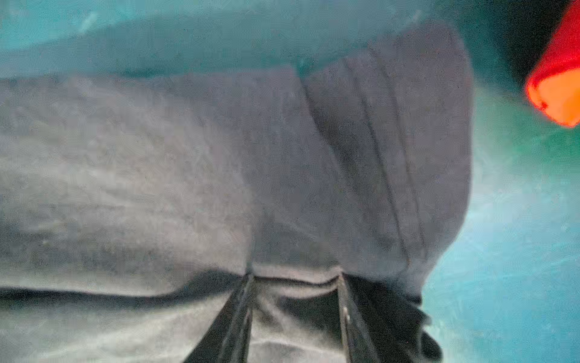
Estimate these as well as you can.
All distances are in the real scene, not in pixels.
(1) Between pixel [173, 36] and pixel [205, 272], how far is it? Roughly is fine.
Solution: 9 cm.
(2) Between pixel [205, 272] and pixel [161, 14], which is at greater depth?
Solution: Pixel [205, 272].
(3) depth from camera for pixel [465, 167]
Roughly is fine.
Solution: 8 cm.
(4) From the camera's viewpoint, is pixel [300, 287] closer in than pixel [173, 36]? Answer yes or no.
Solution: No.
